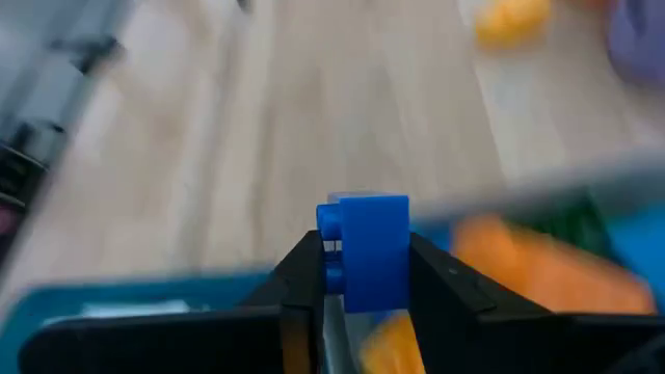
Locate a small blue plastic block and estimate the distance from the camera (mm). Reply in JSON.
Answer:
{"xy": [366, 249], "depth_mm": 88}

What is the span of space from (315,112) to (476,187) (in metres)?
0.155

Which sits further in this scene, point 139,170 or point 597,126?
point 139,170

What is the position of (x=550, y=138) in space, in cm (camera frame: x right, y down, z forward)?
(16.5, -3.9, 25.4)

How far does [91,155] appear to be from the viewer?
0.341 metres

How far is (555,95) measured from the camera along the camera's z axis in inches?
10.69

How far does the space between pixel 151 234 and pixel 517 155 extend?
0.302 meters

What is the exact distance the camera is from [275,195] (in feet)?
0.908

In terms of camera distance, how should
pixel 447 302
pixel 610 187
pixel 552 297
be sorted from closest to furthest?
pixel 447 302 → pixel 552 297 → pixel 610 187

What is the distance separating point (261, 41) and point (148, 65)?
0.141 m

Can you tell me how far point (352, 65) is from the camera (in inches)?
13.02

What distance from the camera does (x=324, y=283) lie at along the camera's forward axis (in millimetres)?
88

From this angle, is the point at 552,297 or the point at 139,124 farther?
the point at 139,124

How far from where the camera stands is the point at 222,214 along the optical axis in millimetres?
278

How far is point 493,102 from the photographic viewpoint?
280 mm

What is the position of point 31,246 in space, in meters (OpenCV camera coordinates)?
(-0.272, 0.052, 0.300)

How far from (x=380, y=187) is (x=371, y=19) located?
0.670 feet

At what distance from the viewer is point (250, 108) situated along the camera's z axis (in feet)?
1.080
